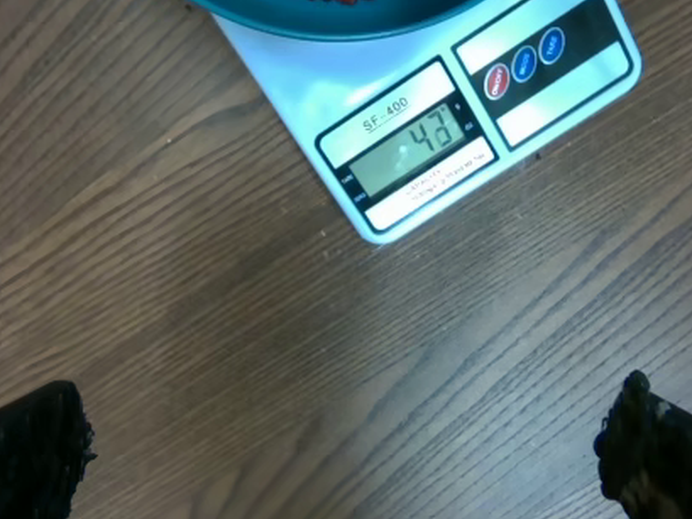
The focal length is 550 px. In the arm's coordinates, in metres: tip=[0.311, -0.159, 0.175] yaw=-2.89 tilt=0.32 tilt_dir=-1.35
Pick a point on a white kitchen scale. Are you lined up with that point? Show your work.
White kitchen scale: pixel (418, 109)
Where the gripper would land: (349, 234)
Error right in the picture ≈ 0.030 m
Error up in the picture ≈ 0.062 m
Picture right, in the arm's axes = (cos(yaw), sin(yaw)) = (cos(-2.89), sin(-2.89)) = (-0.969, -0.249)
Picture up, in the arm's axes = (-sin(yaw), cos(yaw)) = (0.249, -0.969)
Move = error right × picture right + error up × picture up = 0.030 × (-0.969, -0.249) + 0.062 × (0.249, -0.969) = (-0.014, -0.068) m
New position = tip + move = (0.311, -0.159) + (-0.014, -0.068) = (0.297, -0.227) m
Distance to move = √((-0.014)² + (-0.068)²) = 0.069 m
Lined up (within 0.02 m)? 0.069 ≥ 0.02, so no
